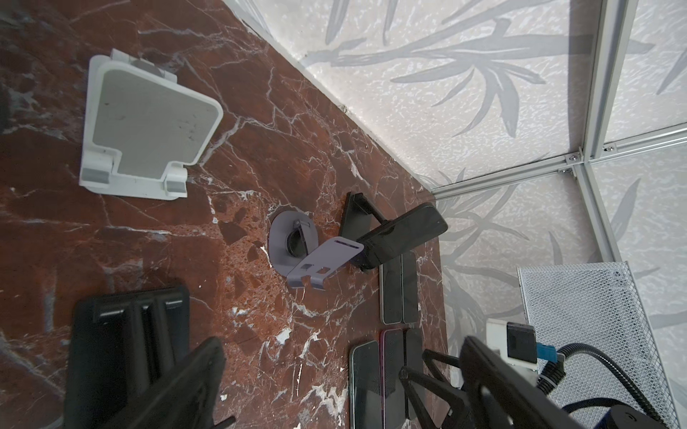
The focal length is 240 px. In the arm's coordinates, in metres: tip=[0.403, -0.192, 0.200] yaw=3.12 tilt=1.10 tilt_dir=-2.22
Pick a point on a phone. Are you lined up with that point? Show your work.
Phone: at (363, 359)
Where the gripper would land if it went straight down: (177, 327)
Gap right in the picture ≈ 0.267 m
Gap up in the picture ≈ -0.060 m
Picture right, in the arm's axes = (cos(yaw), sin(yaw)) = (cos(3.12), sin(3.12)) = (-1.000, 0.022)
Picture up, in the arm's axes = (-sin(yaw), cos(yaw)) = (-0.022, -1.000)
Move = gap right × picture right + gap up × picture up = 0.267 × (-1.000, 0.022) + (-0.060) × (-0.022, -1.000) = (-0.266, 0.066) m
New position = tip + move = (0.403, -0.192) + (-0.266, 0.066) = (0.137, -0.126) m
Length of the move = √((-0.266)² + 0.066²) = 0.274 m
Lined up (within 0.02 m)? 0.274 ≥ 0.02, so no
